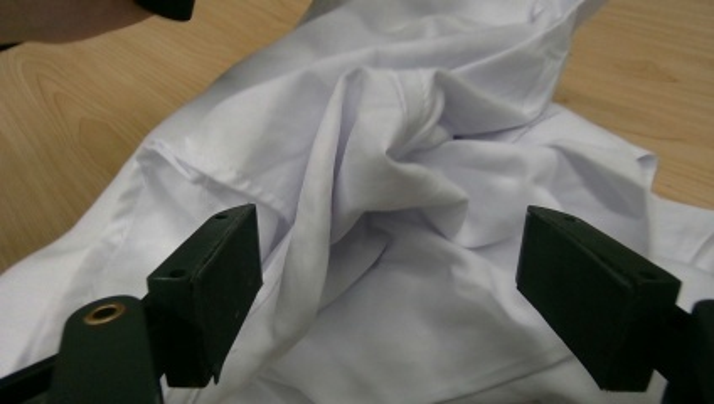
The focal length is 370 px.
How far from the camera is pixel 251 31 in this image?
346 millimetres

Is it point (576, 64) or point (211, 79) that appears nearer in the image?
point (576, 64)

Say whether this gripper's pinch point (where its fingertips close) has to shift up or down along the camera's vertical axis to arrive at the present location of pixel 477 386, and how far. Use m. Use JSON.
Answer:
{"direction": "down", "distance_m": 0.051}

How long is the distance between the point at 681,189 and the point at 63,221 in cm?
33.4

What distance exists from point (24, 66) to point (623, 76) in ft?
1.639

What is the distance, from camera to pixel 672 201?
0.182 meters

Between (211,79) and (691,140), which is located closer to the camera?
(691,140)

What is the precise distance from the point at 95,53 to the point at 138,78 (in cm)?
8.3

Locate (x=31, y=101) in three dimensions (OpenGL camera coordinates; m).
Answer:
(-0.262, 0.081, -0.293)

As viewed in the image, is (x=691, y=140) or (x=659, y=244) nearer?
(x=659, y=244)

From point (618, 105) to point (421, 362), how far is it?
219 millimetres

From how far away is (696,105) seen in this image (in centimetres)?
22.6

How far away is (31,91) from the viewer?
0.304 meters

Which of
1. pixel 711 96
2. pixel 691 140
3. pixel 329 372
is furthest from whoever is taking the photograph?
pixel 711 96

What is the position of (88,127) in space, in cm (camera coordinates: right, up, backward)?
(-19.6, 5.5, -26.5)

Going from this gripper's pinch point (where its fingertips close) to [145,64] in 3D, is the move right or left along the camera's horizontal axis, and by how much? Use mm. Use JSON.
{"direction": "left", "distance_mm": 195}

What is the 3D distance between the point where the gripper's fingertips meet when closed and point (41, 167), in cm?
25.1

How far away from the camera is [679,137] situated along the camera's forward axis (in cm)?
21.0

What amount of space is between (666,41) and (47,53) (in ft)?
1.767

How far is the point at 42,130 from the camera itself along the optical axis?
0.267m

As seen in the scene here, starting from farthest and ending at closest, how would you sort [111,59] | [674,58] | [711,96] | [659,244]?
1. [111,59]
2. [674,58]
3. [711,96]
4. [659,244]

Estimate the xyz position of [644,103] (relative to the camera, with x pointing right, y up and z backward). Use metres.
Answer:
(0.184, 0.063, -0.232)

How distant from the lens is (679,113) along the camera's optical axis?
0.223m

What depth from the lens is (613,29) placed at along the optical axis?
0.962 feet

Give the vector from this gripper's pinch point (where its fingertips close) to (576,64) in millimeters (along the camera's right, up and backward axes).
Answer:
(153, 107, -154)

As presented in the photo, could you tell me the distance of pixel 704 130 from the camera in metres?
0.212

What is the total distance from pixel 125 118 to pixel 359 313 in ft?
0.780
